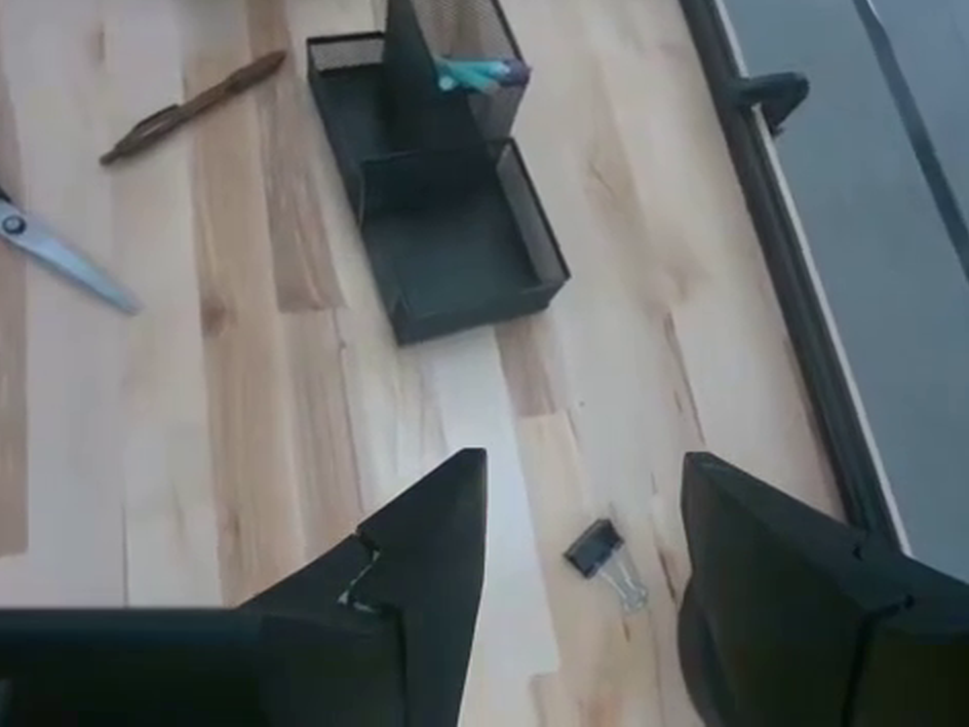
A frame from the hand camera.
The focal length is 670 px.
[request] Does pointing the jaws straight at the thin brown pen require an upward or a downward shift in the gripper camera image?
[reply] Up.
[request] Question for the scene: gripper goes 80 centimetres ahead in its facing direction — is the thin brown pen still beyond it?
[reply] No.
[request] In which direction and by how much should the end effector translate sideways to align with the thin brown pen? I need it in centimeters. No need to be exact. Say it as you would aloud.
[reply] Twenty-two centimetres left.
